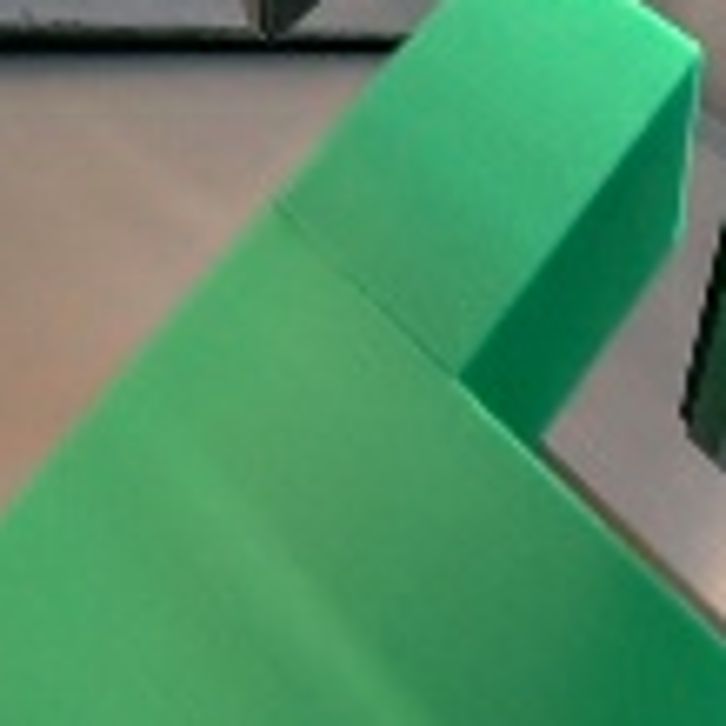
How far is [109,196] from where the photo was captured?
0.26m

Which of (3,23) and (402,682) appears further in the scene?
(3,23)

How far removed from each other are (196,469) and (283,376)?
0.01m

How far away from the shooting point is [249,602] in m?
0.10

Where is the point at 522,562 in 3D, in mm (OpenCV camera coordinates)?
(16, 15, 100)

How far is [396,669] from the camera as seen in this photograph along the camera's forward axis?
0.10 metres

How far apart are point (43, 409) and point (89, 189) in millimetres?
72

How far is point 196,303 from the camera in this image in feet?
0.39

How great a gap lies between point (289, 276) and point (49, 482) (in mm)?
31

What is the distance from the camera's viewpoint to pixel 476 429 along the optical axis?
0.11 m

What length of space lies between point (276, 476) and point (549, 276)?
0.115 ft

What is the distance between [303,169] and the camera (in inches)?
4.89

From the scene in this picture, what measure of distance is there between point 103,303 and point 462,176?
0.12 meters

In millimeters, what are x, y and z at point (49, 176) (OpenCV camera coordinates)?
(-74, -33, 253)

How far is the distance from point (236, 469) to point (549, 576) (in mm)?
34

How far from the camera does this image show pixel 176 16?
32.8 cm

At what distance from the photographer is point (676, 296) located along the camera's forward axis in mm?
347

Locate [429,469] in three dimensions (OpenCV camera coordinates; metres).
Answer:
(0.007, 0.008, 0.106)

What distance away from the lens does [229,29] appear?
1.131 ft
